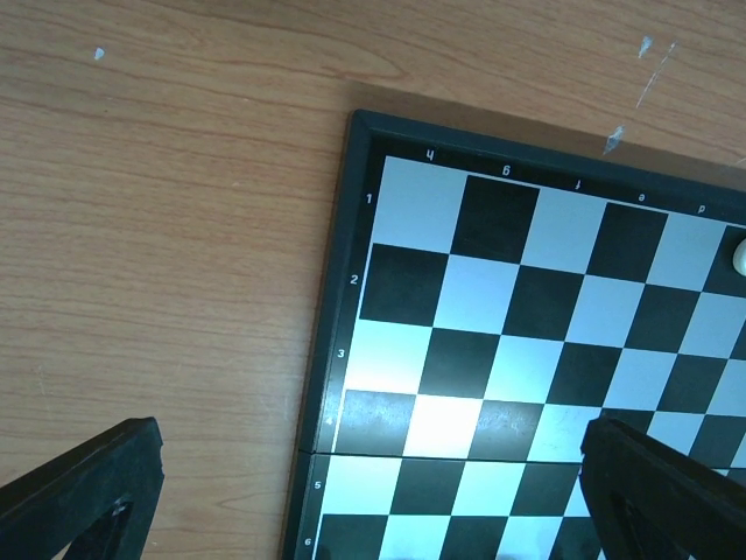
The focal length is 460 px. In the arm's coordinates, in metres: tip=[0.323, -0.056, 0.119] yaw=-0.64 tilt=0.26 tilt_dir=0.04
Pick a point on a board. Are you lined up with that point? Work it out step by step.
Board: pixel (519, 294)
Spot straight below the gripper: (326, 308)
Gap right in the image: about 0.082 m
Gap up in the image: about 0.002 m
Image right, in the arm's axes = (cos(yaw), sin(yaw)) = (cos(-0.64), sin(-0.64)) = (0.802, -0.597)
Image up, in the arm's axes = (-sin(yaw), cos(yaw)) = (0.597, 0.802)
Move = gap right * image right + gap up * image up = 0.082 * (0.802, -0.597) + 0.002 * (0.597, 0.802) = (0.067, -0.047) m
Target = tip + move = (0.323, -0.056) + (0.067, -0.047) = (0.390, -0.103) m
Distance to move = sqrt(0.067^2 + (-0.047)^2) = 0.082 m
Lined up (within 0.02 m)? 0.082 >= 0.02, so no
